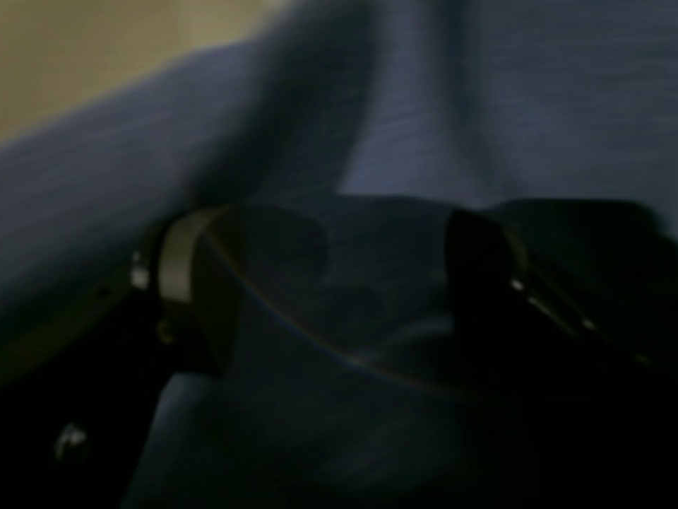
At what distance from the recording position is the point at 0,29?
35.8cm

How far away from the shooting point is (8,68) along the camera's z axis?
36.1 centimetres

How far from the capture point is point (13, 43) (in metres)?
0.362

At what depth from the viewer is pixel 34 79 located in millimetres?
367

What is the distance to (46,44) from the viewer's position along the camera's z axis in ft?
1.207

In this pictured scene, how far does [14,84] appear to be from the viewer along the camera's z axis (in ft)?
1.189
